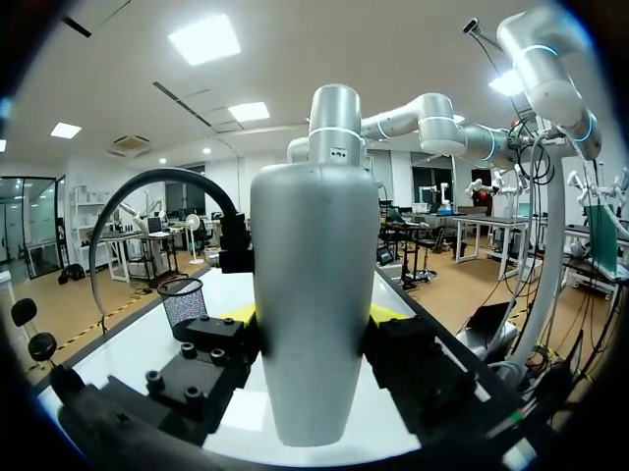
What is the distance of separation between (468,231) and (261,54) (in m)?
5.783

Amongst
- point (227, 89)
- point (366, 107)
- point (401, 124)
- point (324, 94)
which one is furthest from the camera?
point (366, 107)

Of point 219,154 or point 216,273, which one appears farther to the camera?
point 219,154

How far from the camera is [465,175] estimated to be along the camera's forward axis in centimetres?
457.0

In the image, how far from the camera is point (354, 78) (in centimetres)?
216.1

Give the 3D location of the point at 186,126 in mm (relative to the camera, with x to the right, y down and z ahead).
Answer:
(-2321, -1876, 2898)

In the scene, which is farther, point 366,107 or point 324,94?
point 366,107

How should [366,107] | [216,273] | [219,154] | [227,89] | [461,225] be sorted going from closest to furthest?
[216,273]
[227,89]
[461,225]
[366,107]
[219,154]

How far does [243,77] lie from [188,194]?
4.122 meters

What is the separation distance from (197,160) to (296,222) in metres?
6.222

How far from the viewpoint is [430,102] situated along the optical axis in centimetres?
43.6

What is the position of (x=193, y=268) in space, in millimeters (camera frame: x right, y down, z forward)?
(-2198, 712, 3266)

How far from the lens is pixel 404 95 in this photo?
2.493 m

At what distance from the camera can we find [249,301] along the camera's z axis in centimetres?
45.5

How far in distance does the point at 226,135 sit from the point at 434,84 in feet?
12.719

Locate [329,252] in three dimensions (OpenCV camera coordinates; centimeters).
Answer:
(0.5, 0.8, 7.2)

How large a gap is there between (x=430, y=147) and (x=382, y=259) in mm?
1871

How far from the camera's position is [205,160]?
5118mm

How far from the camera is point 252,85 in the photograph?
218.9cm

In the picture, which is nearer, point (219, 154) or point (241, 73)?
point (241, 73)

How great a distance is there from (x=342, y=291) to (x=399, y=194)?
17.954ft

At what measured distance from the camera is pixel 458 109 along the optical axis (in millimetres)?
2561

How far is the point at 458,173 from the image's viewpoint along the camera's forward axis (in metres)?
4.616
